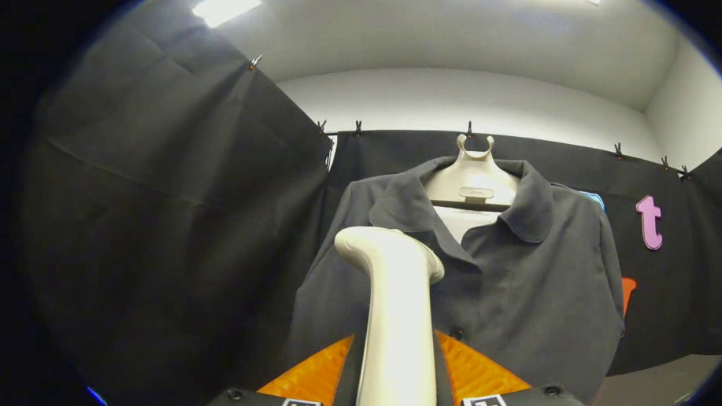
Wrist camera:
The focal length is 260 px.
1. Depth to pixel <438, 252>, please. In cm, please. Leave out the unit.
29.6
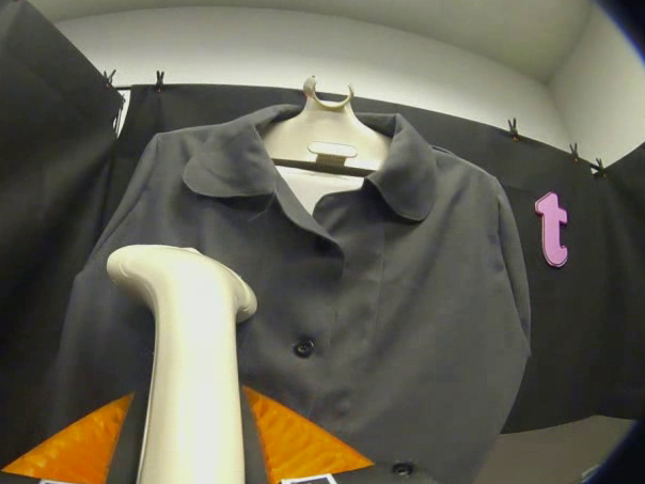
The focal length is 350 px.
2. Depth to pixel <364, 198>, please. In cm, please. Leave out the unit.
33.0
